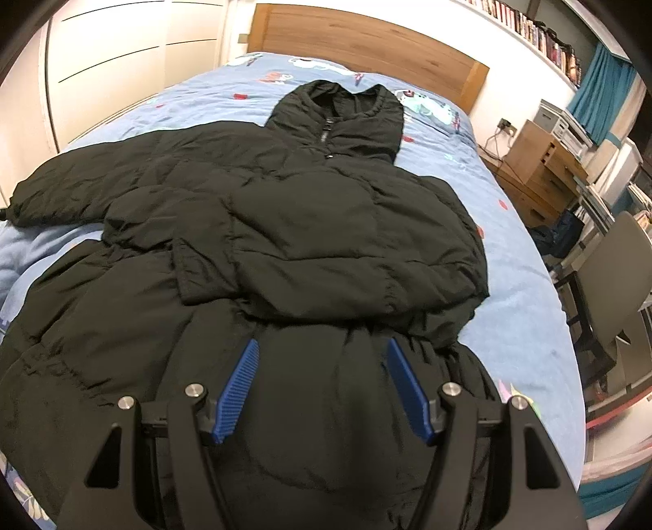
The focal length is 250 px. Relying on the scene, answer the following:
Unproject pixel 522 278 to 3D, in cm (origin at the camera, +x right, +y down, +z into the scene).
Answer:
(39.5, 0.9, 38.1)

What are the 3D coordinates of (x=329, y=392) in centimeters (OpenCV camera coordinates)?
(0.4, 7.4, 14.5)

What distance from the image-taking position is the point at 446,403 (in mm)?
66

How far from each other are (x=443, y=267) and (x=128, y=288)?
0.272m

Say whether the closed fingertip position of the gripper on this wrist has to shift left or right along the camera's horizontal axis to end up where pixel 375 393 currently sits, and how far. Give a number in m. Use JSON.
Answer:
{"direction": "right", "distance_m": 0.035}

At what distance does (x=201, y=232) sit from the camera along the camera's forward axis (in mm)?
203

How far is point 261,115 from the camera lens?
1.737 ft

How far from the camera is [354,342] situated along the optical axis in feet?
0.601

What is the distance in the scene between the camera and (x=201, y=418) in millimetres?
61

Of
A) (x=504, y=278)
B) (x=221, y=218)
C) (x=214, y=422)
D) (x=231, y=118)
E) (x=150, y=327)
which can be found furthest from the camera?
(x=231, y=118)

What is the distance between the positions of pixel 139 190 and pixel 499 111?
1.992 metres

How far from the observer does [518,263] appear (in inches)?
16.14

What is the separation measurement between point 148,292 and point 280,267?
10.9 cm

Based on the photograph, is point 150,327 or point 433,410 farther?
point 150,327

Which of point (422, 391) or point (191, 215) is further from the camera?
point (191, 215)

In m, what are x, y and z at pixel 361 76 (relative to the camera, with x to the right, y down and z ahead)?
(0.187, -0.960, 0.929)

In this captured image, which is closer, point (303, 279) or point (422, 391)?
point (422, 391)

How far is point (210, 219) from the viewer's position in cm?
21.1

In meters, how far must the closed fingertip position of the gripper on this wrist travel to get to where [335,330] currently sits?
0.055

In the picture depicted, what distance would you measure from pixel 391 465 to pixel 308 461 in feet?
0.186

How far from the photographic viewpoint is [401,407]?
6.43 inches

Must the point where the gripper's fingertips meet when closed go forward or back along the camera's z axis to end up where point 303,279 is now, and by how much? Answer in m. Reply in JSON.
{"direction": "forward", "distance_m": 0.058}

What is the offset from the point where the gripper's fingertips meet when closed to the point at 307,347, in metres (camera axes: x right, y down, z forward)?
(-0.011, 0.013, 0.036)

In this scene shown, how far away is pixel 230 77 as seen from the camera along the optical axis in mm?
769

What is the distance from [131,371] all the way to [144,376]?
0.010m

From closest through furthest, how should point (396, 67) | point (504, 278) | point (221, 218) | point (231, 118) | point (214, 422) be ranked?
point (214, 422) → point (221, 218) → point (504, 278) → point (231, 118) → point (396, 67)

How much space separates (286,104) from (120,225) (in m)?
0.396
